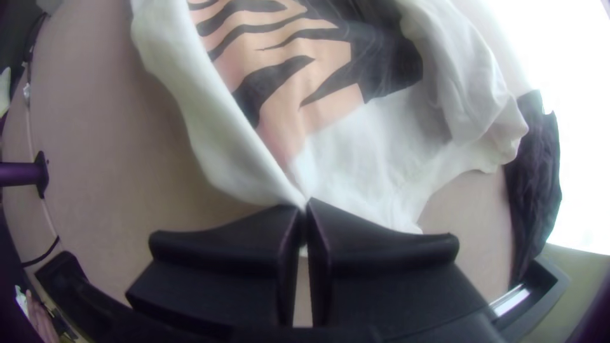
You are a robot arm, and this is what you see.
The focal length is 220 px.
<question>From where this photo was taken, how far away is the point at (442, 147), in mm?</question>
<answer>I'd say 161 mm.</answer>
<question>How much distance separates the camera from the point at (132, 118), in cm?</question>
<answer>Its depth is about 14.2 cm.</answer>
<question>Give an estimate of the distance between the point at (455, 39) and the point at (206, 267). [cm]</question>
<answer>Close to 19.8 cm.</answer>
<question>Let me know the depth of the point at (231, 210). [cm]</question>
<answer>The point at (231, 210) sits about 15.1 cm away.</answer>
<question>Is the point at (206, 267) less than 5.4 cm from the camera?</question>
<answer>Yep</answer>
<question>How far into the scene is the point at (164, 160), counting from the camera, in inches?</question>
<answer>5.7 in, roughly.</answer>
